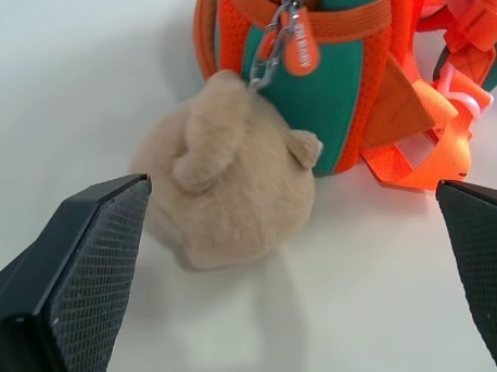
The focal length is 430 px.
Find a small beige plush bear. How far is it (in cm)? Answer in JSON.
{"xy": [227, 166], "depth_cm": 14.9}
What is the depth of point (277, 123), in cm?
16.4
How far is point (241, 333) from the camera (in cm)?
16.9
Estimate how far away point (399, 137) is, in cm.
19.3
